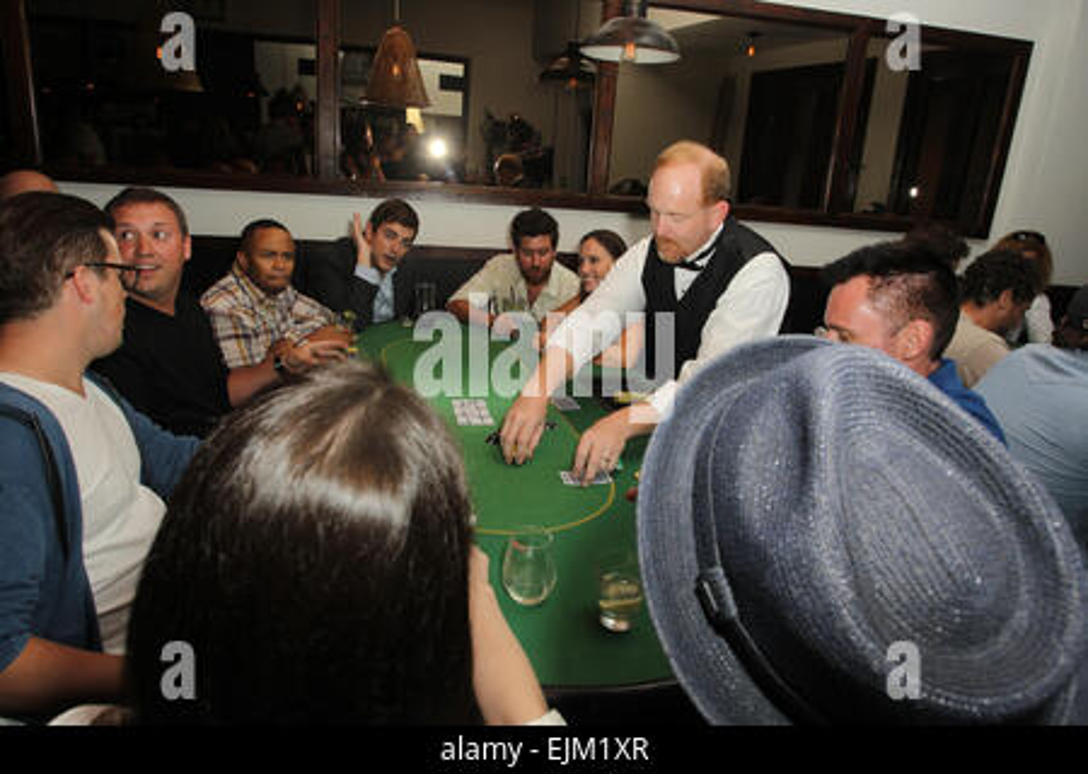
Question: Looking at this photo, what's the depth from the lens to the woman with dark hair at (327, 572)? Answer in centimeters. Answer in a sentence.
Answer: The z-distance from the camera to the woman with dark hair at (327, 572) is 58.0cm.

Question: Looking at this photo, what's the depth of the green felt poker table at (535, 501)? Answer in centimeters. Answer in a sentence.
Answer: The z-distance from the camera to the green felt poker table at (535, 501) is 141.6cm.

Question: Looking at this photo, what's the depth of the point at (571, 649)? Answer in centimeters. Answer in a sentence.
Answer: The z-distance from the camera to the point at (571, 649) is 104.5cm.

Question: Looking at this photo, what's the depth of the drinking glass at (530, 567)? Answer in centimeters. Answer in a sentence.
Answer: The z-distance from the camera to the drinking glass at (530, 567) is 112.0cm.

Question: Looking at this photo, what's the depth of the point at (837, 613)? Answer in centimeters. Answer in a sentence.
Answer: The z-distance from the camera to the point at (837, 613) is 63.9cm.

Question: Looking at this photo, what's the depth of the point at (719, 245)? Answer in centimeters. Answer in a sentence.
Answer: The z-distance from the camera to the point at (719, 245) is 196.5cm.

